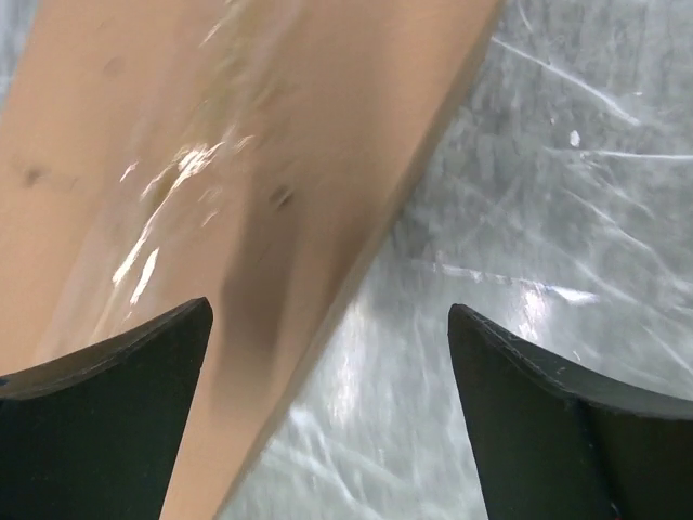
Q: Please identify which of the point at <375, 118> and the point at <334, 402> is nearest the camera.
A: The point at <375, 118>
Q: Please tell me the depth of the point at <266, 324> as seen from the camera. Measure in inches. Round it.
A: 6 inches
Q: what depth is the point at <620, 117> at
Measure in inches. Round it.
A: 9 inches
Q: Which sits further from the lens, the point at <567, 122> or the point at <145, 387>?
A: The point at <567, 122>
Q: Camera-to-point at <164, 287> range, in inches? Round it.
A: 7 inches
Q: What's the 3D distance the point at <375, 118> to the point at <164, 287>, in inches? Round it.
A: 4 inches
